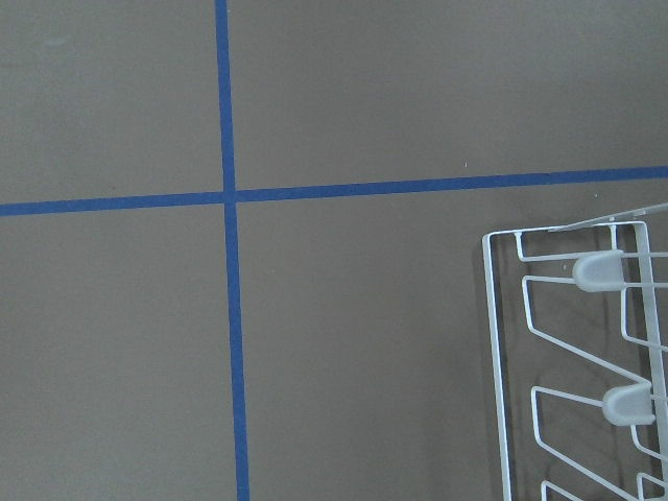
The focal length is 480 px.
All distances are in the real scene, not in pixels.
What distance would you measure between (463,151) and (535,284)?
126mm

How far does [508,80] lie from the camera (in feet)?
1.355

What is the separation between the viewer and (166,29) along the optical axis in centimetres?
41.7

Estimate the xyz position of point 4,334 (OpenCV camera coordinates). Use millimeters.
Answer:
(-276, 69, 404)

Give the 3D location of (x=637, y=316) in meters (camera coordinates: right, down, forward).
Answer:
(0.249, 0.053, 0.397)

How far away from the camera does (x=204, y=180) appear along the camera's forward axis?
41.0cm

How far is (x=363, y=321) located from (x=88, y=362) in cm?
23.1

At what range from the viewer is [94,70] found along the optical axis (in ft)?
1.363

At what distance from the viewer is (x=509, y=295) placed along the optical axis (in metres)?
0.402

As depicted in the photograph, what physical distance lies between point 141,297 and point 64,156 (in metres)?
0.139

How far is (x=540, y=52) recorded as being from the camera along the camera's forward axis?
16.31 inches

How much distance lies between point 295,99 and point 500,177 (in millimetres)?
185

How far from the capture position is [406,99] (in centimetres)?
41.3

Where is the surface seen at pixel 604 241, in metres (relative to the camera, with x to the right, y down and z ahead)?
(0.225, -0.009, 0.403)

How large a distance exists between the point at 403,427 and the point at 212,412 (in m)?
0.157

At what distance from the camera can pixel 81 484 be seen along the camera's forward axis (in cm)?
39.6

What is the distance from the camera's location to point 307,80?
41.4 centimetres

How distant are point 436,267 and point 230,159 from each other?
0.645 ft
